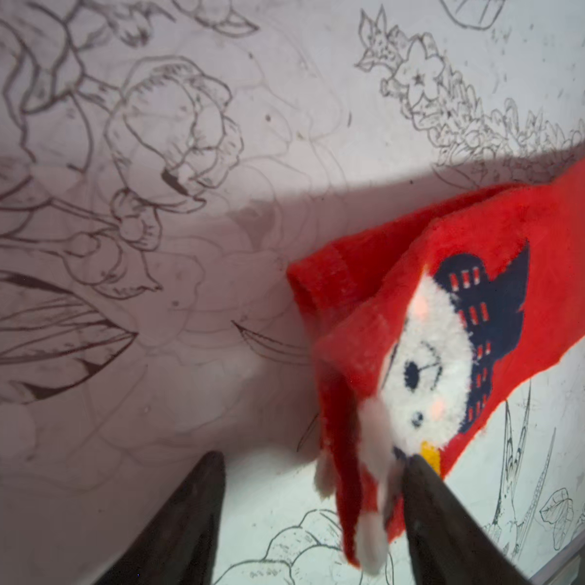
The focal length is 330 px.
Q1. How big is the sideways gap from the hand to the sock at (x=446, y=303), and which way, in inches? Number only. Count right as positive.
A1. 1.5

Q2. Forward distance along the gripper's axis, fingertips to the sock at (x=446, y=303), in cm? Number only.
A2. 2.1

